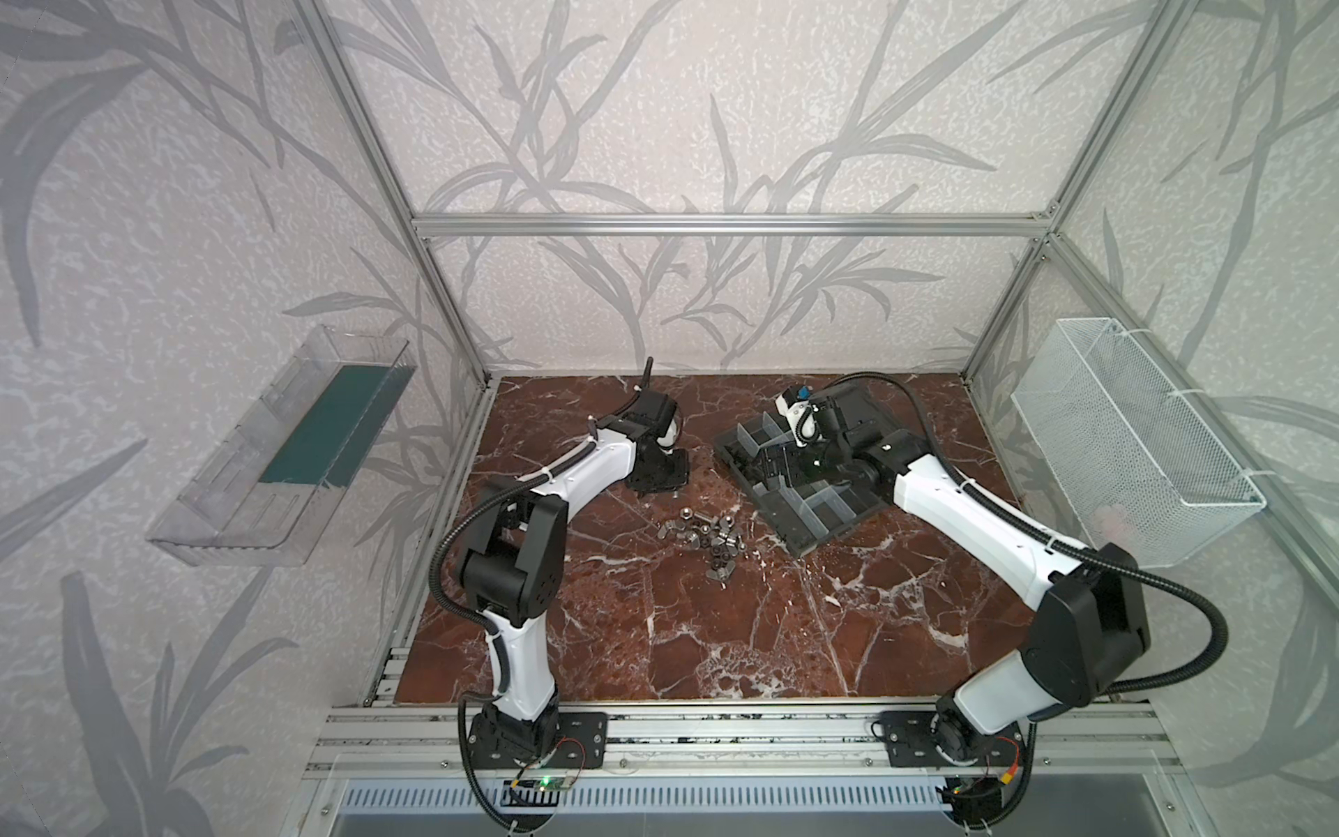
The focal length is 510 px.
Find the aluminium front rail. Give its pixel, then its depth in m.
(383, 740), 0.765 m
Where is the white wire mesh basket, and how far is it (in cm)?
(1121, 479), 80.9 cm
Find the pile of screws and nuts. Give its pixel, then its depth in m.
(715, 535), 0.961 m
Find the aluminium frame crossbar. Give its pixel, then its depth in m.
(989, 225), 0.965 m
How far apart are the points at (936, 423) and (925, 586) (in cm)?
40.2
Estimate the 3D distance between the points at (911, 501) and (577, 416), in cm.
78.6
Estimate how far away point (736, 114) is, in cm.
84.7
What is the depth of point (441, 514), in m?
1.041
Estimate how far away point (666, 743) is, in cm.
76.5
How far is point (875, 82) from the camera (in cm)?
81.1
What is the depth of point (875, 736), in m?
0.746
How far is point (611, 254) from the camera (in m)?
1.040
